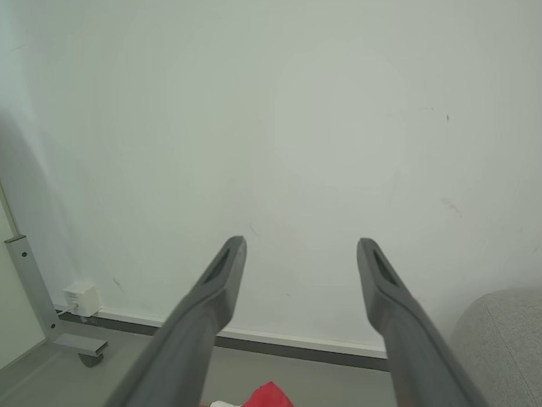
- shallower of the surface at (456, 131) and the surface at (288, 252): surface at (456, 131)
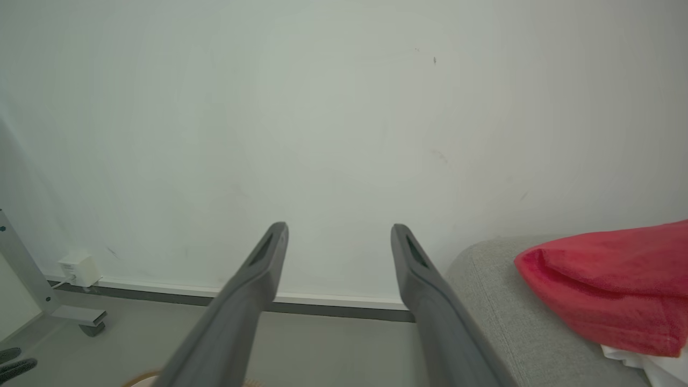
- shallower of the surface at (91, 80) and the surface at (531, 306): surface at (531, 306)
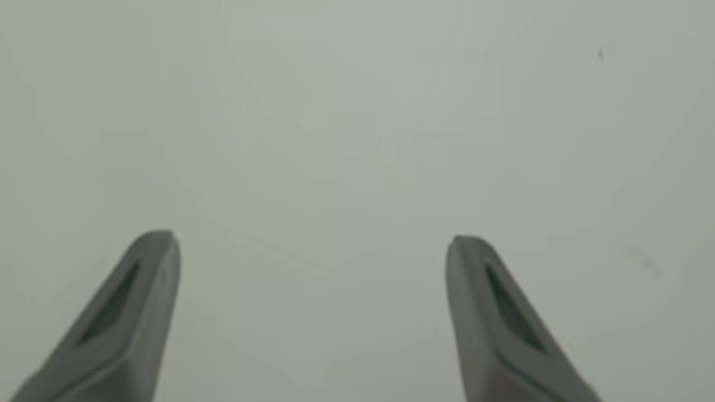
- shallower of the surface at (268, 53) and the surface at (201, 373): surface at (268, 53)
